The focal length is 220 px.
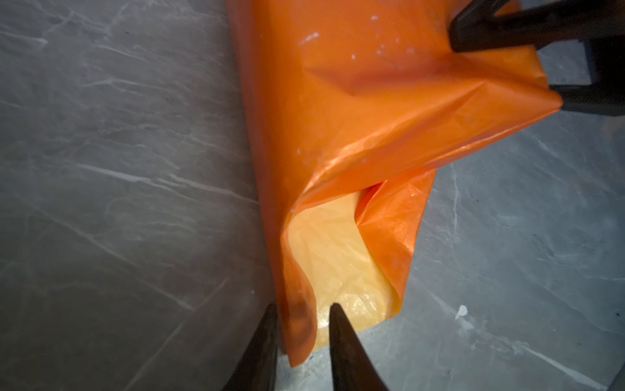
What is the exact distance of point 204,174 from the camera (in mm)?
124

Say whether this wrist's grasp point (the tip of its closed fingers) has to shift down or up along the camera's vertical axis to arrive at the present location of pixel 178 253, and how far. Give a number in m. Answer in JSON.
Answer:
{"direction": "up", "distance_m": 0.021}

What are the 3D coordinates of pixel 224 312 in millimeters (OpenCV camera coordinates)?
(-42, 58, 113)

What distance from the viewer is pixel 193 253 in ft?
0.37

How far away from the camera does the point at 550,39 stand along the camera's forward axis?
87 millimetres

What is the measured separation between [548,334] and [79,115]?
0.36 meters

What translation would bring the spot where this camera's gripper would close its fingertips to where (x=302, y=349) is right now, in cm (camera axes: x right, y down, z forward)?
(-0.2, 1.7, 0.6)

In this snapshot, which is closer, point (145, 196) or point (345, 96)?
point (345, 96)

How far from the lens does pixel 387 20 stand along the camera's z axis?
8.7cm

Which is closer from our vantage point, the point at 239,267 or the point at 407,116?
the point at 407,116

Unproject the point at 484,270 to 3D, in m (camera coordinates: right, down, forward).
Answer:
(0.144, 0.059, 0.176)

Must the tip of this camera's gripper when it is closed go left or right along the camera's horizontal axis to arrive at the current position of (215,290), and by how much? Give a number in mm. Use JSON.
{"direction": "left", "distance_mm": 47}

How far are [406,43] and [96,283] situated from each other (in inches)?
6.53

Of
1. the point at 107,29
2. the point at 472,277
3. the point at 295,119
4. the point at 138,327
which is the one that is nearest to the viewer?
the point at 295,119

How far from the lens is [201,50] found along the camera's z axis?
139mm

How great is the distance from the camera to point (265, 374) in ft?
0.20

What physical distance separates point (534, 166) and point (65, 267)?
14.77 inches

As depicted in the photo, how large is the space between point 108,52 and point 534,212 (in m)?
0.36

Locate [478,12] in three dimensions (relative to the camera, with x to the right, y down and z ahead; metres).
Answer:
(0.076, -0.074, 0.096)

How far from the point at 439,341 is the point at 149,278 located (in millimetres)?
182

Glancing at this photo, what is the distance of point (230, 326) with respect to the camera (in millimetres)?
112

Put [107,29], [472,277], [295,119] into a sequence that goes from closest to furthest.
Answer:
[295,119] → [107,29] → [472,277]

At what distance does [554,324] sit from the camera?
7.44 inches

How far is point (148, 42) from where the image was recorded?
130 mm

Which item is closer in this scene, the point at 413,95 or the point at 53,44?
the point at 413,95

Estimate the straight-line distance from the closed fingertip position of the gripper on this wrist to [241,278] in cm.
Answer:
4.3

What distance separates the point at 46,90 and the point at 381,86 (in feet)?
0.52
